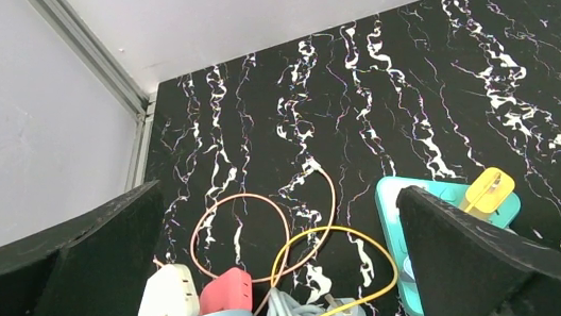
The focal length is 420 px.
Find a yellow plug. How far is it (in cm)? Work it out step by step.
Pixel: (483, 197)
Endpoints: (473, 182), (499, 205)
Size in pixels = √((499 - 473)² + (205 - 182)²) = 35 px
Physical size ≈ 2.8 cm
Depth = focal length · physical size / size in pixels = 420 · 2.8 / 35 = 33.6 cm
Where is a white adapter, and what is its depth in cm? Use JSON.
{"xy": [170, 303], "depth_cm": 36.0}
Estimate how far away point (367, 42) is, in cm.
63.8
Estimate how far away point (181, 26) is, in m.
0.66
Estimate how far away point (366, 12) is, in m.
0.67
